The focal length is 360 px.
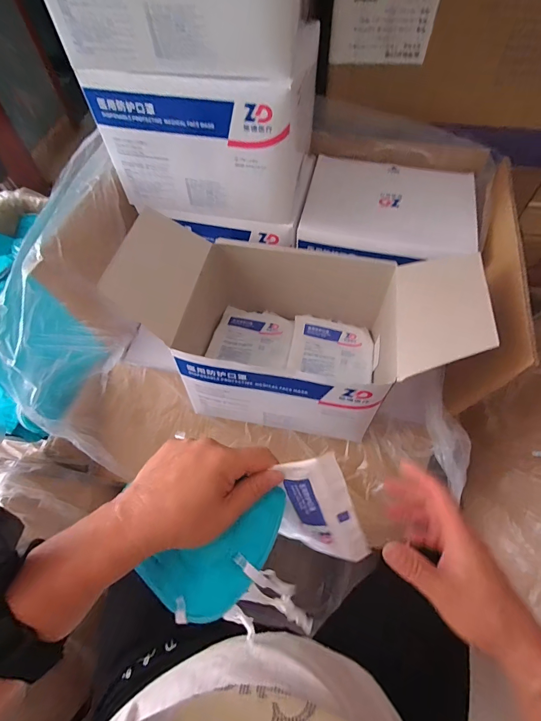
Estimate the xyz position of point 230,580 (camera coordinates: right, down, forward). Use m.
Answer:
(-0.030, 0.166, 0.271)

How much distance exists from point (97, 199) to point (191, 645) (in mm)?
606

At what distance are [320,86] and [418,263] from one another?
34.2 centimetres

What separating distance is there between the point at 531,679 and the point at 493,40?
2.397ft

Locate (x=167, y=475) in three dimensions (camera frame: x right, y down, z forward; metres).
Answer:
(-0.074, 0.083, 0.259)

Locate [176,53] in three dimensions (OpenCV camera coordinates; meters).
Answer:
(-0.103, -0.337, 0.394)

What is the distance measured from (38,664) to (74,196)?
0.526 meters

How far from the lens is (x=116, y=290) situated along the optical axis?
406 millimetres

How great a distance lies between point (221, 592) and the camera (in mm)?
270

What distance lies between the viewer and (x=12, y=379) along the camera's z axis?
1.517ft

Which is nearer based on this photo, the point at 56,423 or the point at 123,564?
the point at 123,564

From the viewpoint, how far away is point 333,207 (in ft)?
1.868

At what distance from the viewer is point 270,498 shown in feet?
0.958

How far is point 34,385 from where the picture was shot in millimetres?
481

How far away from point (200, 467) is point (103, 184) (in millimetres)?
476

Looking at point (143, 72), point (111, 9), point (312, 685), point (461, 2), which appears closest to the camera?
point (312, 685)

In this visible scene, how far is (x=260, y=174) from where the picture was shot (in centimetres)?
48.2

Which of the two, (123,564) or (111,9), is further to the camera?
(111,9)

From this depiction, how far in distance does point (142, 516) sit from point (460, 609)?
9.17 inches

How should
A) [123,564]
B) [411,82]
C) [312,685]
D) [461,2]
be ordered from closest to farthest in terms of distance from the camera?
1. [123,564]
2. [312,685]
3. [461,2]
4. [411,82]

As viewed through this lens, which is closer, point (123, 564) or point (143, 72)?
point (123, 564)

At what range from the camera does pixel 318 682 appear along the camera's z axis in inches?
13.02

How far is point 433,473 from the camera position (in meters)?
0.549
